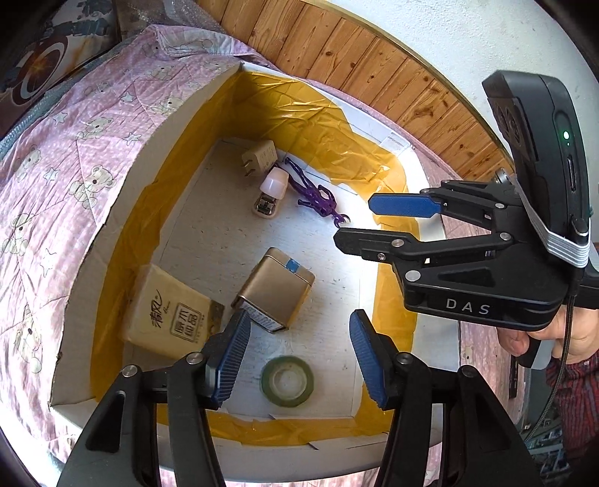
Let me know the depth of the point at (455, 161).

57 cm

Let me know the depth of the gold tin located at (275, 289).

17 cm

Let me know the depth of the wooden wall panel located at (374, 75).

43 cm

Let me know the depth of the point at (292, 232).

26 cm

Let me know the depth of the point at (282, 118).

24 cm

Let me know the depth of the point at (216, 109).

19 cm

